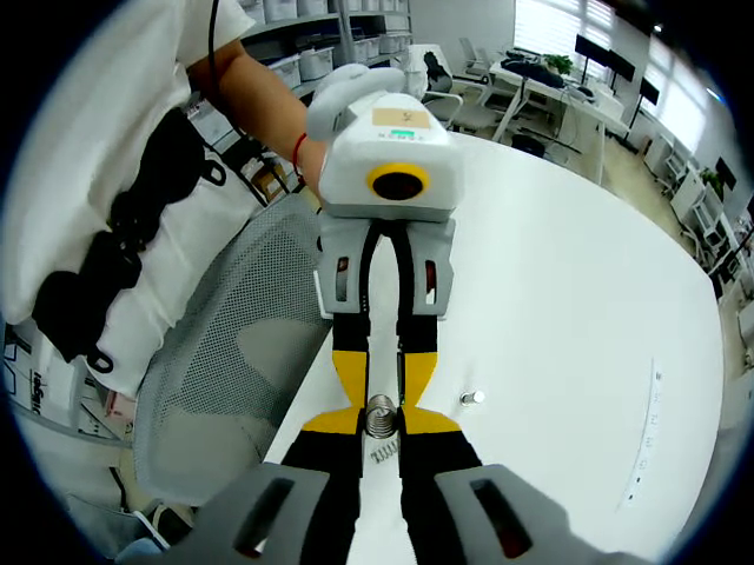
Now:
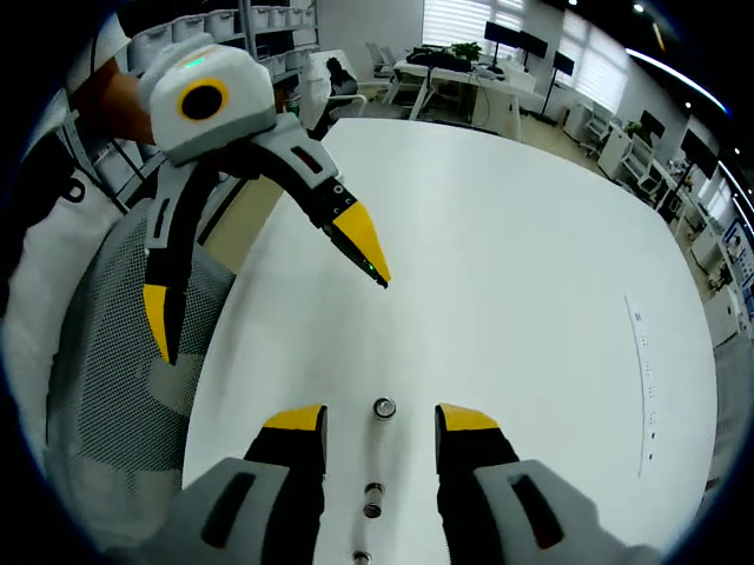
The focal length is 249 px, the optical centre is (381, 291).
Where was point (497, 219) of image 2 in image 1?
[572, 268]
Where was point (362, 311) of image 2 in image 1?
[464, 324]
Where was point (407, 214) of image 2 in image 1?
[505, 250]
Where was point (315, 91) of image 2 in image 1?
[412, 83]
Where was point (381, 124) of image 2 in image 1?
[486, 146]
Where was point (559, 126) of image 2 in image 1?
[640, 155]
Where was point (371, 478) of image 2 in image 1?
hidden
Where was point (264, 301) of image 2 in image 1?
[388, 300]
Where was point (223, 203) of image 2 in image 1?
hidden
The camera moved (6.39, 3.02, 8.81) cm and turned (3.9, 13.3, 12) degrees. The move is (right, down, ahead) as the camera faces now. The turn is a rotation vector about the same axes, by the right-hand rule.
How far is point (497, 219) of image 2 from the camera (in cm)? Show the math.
Match in image 1: (572, 268)
Lens distortion: too large to triangulate
Estimated depth ≈ 32.7 cm
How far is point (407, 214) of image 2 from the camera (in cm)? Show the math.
Match in image 1: (505, 250)
Lens distortion: too large to triangulate
Estimated depth ≈ 32.5 cm
